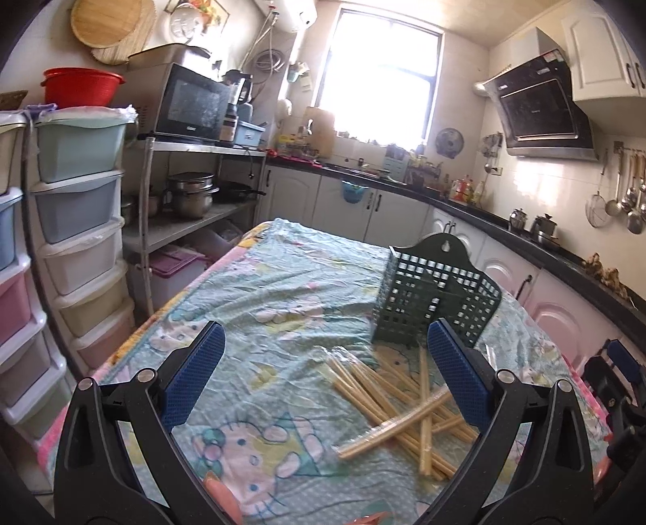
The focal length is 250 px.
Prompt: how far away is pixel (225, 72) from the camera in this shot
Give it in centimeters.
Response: 127.9 centimeters

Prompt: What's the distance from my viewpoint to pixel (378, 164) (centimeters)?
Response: 213.5 centimeters

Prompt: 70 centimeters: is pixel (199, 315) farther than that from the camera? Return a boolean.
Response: false

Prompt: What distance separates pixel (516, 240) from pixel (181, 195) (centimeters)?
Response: 137.3 centimeters

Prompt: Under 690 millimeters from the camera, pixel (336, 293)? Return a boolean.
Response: true

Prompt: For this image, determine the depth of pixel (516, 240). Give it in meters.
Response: 0.696 meters

